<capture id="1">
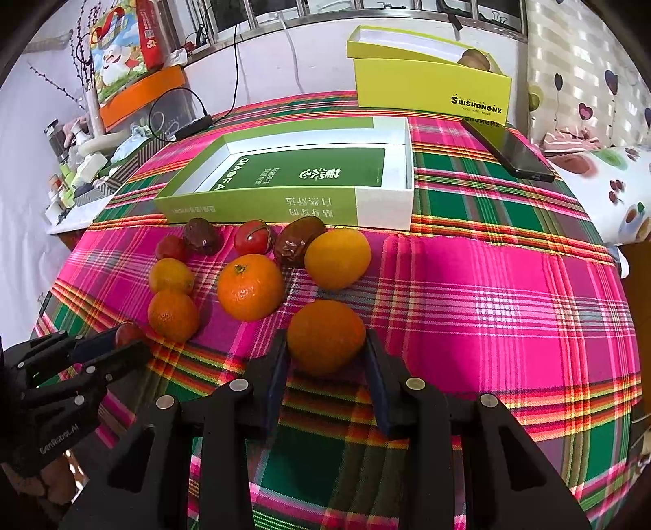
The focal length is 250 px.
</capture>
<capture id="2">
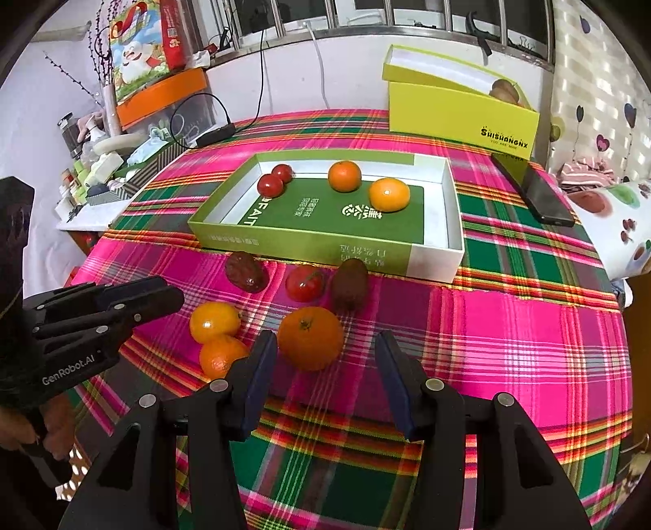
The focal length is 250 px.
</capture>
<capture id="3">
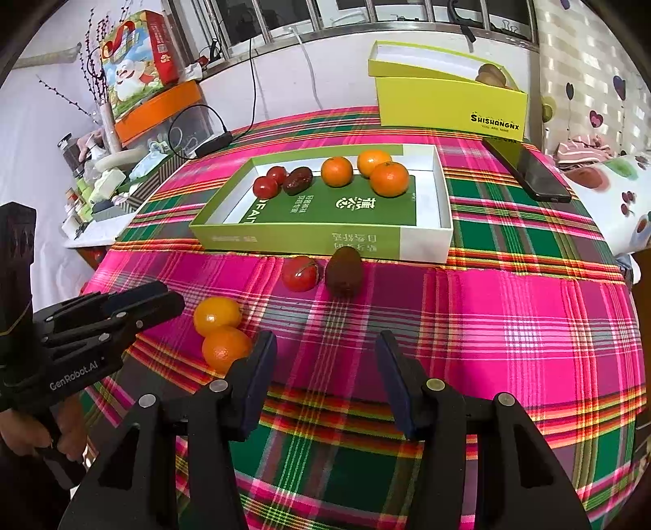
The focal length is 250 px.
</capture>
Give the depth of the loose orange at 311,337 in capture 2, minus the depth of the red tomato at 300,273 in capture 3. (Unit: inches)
-1.8 inches
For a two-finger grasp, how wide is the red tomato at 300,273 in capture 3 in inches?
1.1 inches
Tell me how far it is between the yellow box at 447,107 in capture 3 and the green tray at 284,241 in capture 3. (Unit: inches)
14.3 inches
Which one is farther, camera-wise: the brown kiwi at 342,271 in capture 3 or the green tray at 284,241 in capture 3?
the green tray
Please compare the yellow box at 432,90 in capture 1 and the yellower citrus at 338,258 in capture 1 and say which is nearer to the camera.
the yellower citrus
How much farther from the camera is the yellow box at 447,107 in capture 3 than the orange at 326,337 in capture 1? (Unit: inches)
8.4 inches
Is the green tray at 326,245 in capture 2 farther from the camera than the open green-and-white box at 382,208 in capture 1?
yes
